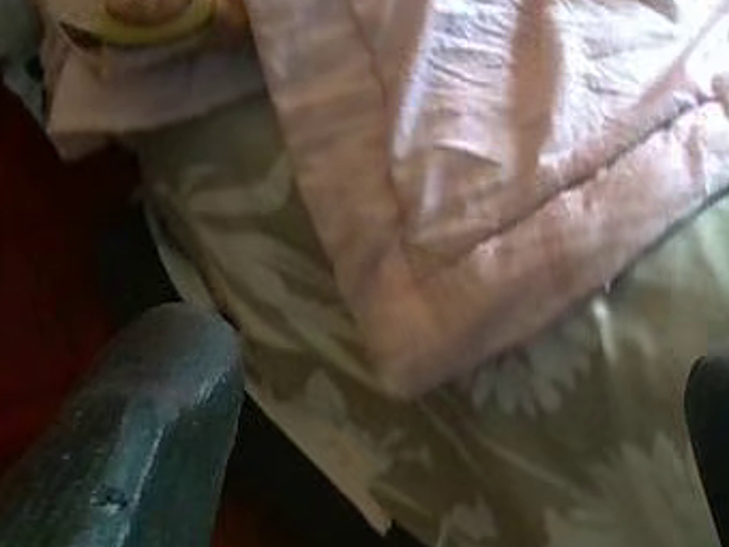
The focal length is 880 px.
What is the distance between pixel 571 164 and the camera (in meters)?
0.40

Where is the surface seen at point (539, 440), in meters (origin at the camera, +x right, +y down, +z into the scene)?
(0.085, 0.081, 0.414)

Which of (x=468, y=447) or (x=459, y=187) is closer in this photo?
(x=459, y=187)

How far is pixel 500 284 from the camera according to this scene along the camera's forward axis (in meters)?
0.38

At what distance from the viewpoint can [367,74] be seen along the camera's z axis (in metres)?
0.43

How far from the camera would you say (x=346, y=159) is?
429mm

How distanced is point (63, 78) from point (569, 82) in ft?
0.89

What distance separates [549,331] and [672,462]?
78mm

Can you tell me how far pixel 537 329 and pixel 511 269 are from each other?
0.03m

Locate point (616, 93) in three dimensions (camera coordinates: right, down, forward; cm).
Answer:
(12.2, -8.7, 41.8)

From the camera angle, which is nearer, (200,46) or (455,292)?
(455,292)

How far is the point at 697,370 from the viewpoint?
0.318 ft

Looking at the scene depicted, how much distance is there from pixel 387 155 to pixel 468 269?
0.235 ft

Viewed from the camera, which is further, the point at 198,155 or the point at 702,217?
the point at 198,155

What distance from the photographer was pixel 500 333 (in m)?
0.39

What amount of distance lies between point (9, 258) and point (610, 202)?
0.53 meters

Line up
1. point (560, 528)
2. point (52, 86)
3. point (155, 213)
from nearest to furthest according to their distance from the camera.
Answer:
point (560, 528)
point (52, 86)
point (155, 213)

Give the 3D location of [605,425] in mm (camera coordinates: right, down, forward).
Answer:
(109, 69, 384)

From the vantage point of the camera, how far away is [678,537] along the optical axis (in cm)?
38.3

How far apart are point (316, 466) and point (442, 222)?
0.26 m

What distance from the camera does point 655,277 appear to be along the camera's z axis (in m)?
0.38

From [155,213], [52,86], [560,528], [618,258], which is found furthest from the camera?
[155,213]

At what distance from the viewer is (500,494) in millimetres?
448
